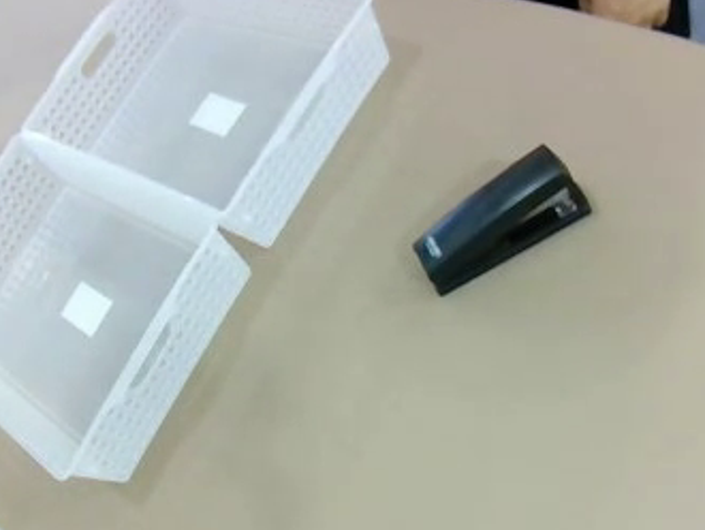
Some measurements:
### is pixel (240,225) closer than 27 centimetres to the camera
no

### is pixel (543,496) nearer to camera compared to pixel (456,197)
yes

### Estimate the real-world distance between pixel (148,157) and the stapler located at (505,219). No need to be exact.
37 centimetres

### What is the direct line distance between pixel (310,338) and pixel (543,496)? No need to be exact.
20 centimetres

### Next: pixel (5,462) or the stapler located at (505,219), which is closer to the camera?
the stapler located at (505,219)

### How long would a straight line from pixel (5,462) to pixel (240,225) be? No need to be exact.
31 centimetres

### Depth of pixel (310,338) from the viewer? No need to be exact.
55 centimetres

